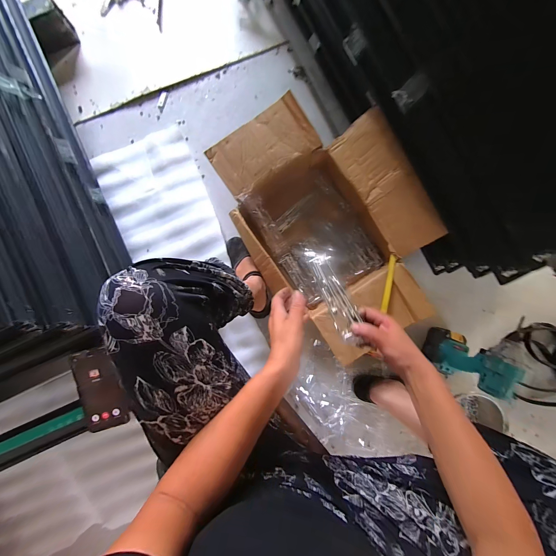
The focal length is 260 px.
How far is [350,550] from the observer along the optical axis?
0.513 m

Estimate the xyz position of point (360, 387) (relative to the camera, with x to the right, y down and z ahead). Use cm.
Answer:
(24.0, 31.8, 74.3)

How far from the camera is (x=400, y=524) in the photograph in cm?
38.0

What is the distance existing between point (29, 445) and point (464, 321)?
1.153m

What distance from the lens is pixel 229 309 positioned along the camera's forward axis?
478 millimetres

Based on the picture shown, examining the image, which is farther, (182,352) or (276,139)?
(276,139)

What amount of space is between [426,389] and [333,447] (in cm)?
51.7

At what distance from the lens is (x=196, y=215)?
80.8 cm

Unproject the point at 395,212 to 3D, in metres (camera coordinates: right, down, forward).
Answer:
(0.294, -0.163, 0.642)

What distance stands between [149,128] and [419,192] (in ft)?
2.686

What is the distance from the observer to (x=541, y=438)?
2.480 ft

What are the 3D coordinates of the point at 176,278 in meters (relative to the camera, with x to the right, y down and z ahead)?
(-0.138, 0.001, 0.348)

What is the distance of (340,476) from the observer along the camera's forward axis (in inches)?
16.80

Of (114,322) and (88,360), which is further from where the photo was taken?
(88,360)

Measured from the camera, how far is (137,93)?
2.713ft

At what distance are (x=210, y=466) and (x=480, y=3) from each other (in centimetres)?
66.3

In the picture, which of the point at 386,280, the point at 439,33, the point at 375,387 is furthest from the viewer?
the point at 375,387

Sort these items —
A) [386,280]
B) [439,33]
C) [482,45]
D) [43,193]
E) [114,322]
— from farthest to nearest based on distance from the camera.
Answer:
[386,280] > [43,193] > [439,33] > [482,45] > [114,322]

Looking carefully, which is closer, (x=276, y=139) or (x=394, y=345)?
(x=394, y=345)

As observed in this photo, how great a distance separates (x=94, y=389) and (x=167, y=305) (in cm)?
32.0

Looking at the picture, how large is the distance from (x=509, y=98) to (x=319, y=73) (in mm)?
581

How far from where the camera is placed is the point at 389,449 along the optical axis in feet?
2.547

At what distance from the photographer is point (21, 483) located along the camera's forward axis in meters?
0.778
